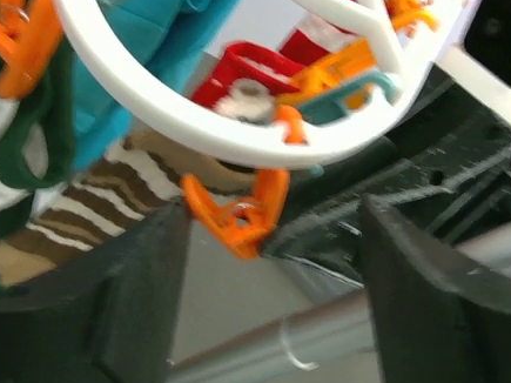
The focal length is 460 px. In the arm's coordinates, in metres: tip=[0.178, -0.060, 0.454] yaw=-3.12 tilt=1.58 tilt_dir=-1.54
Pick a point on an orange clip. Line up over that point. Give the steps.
Orange clip: pixel (242, 222)
Going straight down, the gripper lands at: (241, 224)
Offset right in the image ≈ 0.003 m
Offset up in the image ≈ 0.004 m
Image right, in the arm's axes = (cos(yaw), sin(yaw)) = (cos(-3.12), sin(-3.12)) = (-1.000, -0.022)
Image up, in the arm's axes = (-sin(yaw), cos(yaw)) = (0.022, -1.000)
Move = offset right × image right + offset up × image up = 0.003 × (-1.000, -0.022) + 0.004 × (0.022, -1.000) = (-0.003, -0.004) m
Goal = tip + move = (0.178, -0.060) + (-0.003, -0.004) = (0.175, -0.064) m
Distance to move = √((-0.003)² + (-0.004)²) = 0.005 m
Lined up already (within 0.02 m)? 0.005 < 0.02, so yes
